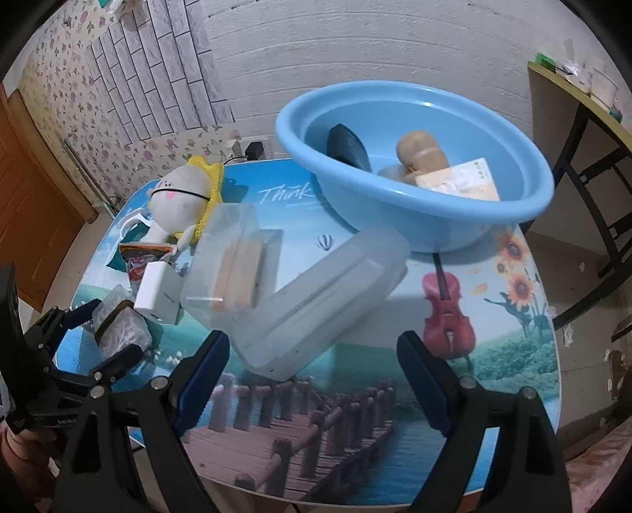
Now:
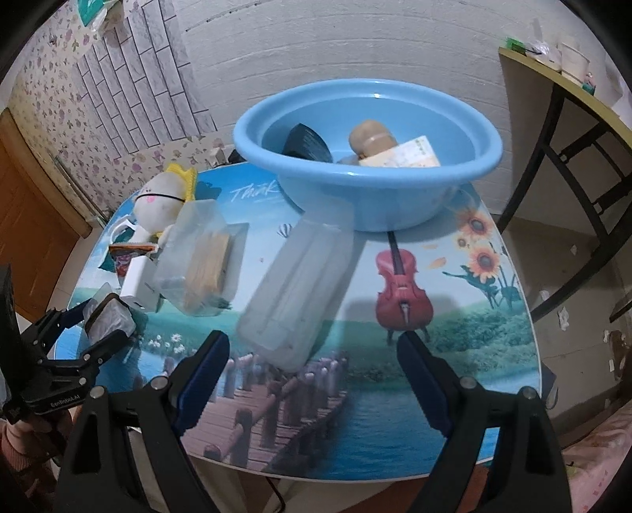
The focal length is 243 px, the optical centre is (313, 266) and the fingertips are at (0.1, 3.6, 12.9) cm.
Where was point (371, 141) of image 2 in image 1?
[422, 154]
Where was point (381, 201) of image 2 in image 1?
[434, 226]
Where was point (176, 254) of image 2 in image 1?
[204, 265]
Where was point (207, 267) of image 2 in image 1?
[239, 280]
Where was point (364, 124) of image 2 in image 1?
[415, 134]
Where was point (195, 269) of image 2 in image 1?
[225, 282]
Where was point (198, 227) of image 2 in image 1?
[228, 233]
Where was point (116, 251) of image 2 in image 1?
[129, 251]
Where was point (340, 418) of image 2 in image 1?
[385, 448]
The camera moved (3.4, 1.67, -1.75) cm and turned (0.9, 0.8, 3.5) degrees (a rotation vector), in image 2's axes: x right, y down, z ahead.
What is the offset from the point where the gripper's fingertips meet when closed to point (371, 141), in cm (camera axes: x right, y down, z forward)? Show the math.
Same point in image 1: (422, 154)
Lens distortion: too large to triangulate
Depth ≈ 20.3 cm
Right of the camera ≈ 5.4 cm
Down from the camera ≈ -11.8 cm
From the fingertips = (right, down, depth) - fingertips = (5.4, -11.8, 20.3) - (0.1, 3.6, 12.9) = (5.3, -15.4, 7.4) cm
Between the fingers? no
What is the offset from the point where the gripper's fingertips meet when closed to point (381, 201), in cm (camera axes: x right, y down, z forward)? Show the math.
Same point in image 1: (434, 226)
Lens distortion: too large to triangulate
Depth ≈ 16.0 cm
Right of the camera ≈ 4.7 cm
Down from the camera ≈ -4.5 cm
From the fingertips = (right, down, depth) - fingertips = (4.7, -4.5, 16.0) - (0.1, 3.6, 12.9) = (4.6, -8.1, 3.1) cm
Between the fingers? no
